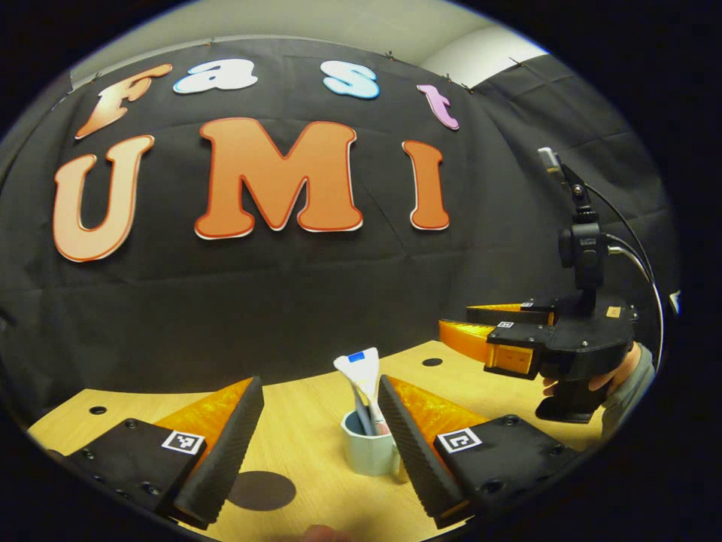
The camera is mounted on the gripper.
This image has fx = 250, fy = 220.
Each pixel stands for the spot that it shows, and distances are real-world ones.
the point at (432, 218) / the point at (302, 280) distance	43.9 cm
the point at (228, 207) to the point at (315, 391) straight line	49.8 cm
closest between the point at (435, 332) and the point at (228, 207)	the point at (228, 207)
the point at (432, 218) z distance from camera	69.8 cm
estimated depth of the point at (126, 348)	31.2 cm
